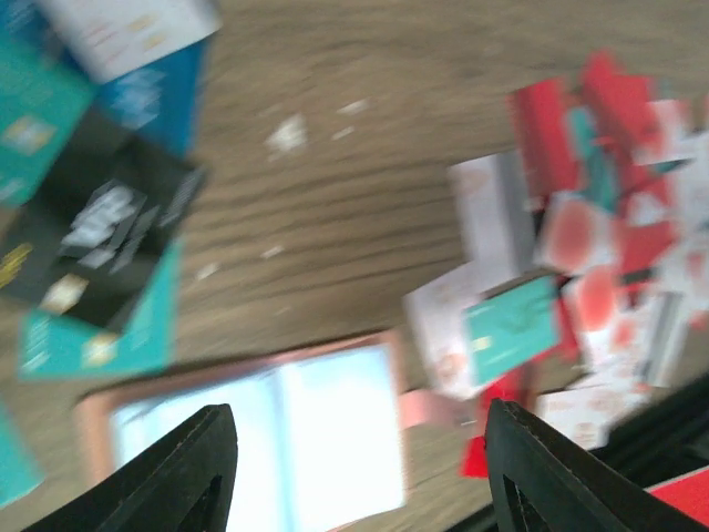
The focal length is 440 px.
Which way should the end effector shift to line up with the teal credit card at (62,348), left or right?
left

Estimate the camera's range to the teal credit card at (62,348). Report lengths in cm.
17.5

